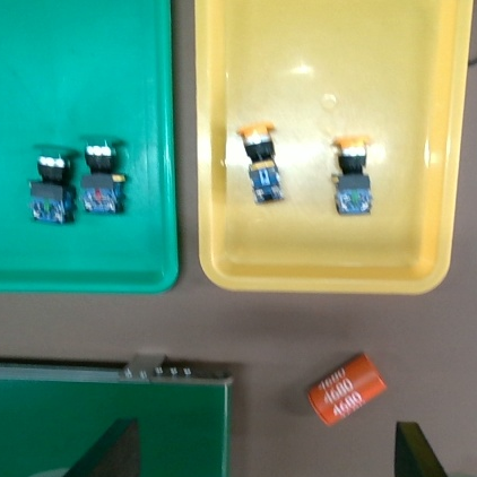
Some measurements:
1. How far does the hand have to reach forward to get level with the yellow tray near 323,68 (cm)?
31.2
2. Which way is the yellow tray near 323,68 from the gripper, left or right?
right
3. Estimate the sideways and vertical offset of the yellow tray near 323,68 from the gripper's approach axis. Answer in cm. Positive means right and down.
3.8, -23.5
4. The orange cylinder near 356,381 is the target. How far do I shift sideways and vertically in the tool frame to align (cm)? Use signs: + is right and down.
7.6, 9.6
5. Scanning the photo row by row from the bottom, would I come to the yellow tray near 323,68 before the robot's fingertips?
no
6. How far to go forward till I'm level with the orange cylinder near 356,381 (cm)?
30.9
